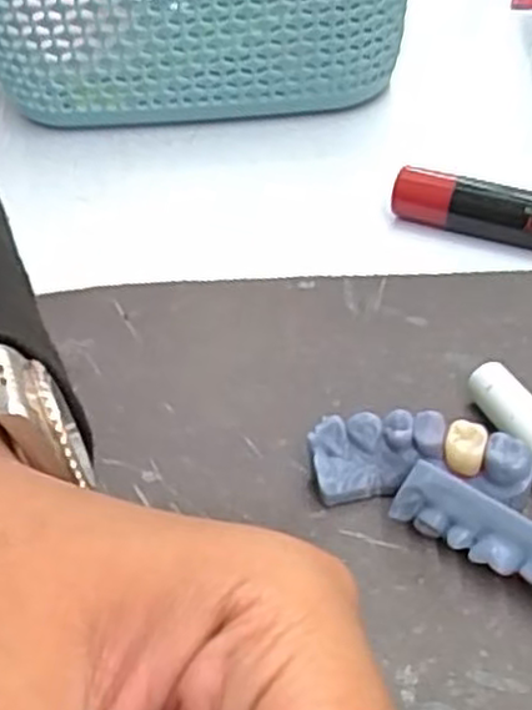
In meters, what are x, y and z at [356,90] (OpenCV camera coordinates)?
(0.034, -0.094, 0.337)

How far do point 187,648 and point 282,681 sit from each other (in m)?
0.014

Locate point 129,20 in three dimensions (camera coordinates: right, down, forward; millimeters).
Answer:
(-45, -108, 313)

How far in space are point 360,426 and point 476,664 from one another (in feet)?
0.197

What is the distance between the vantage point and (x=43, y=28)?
0.318 m

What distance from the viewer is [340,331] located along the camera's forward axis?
0.245m

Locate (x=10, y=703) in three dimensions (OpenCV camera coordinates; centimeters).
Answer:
(-2.7, 3.7, 8.8)

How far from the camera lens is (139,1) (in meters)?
0.310

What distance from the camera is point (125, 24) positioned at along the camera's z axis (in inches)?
12.37

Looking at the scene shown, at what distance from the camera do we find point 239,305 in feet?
0.837

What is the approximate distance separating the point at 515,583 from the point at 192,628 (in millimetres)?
100

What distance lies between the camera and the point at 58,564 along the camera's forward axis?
0.104 m

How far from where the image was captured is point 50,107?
341 mm

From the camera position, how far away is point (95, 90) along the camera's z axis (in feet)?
1.093

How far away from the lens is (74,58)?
32.4 centimetres

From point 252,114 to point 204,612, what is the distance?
0.266 m
